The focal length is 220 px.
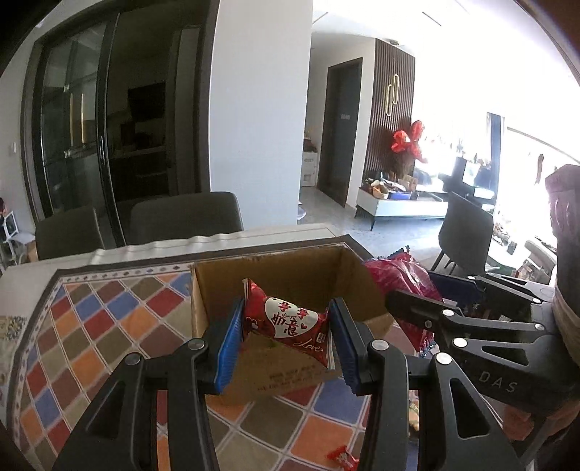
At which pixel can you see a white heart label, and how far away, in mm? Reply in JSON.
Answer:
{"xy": [286, 324], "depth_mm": 108}

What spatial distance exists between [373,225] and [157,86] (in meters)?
3.499

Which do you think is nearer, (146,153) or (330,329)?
(330,329)

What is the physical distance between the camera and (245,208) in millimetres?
1452

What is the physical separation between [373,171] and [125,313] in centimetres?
271.3

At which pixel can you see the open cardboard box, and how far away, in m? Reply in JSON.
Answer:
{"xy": [290, 268], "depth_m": 0.329}

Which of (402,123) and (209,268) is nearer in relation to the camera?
(209,268)

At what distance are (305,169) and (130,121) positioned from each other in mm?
2947

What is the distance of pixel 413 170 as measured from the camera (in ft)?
8.096

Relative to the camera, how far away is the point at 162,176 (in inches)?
107.49

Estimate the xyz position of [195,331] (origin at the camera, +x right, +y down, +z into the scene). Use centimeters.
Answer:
(-8.7, 8.1, 19.0)

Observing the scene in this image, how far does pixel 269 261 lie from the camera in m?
0.311

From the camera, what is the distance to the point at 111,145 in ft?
7.719

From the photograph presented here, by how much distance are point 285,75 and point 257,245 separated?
1.123 m

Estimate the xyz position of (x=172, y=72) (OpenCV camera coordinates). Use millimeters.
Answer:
(-762, -1155, 993)

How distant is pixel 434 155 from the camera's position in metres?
2.511

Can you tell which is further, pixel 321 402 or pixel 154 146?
pixel 154 146

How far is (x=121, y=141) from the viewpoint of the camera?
2.401 metres

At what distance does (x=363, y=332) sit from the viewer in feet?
0.277
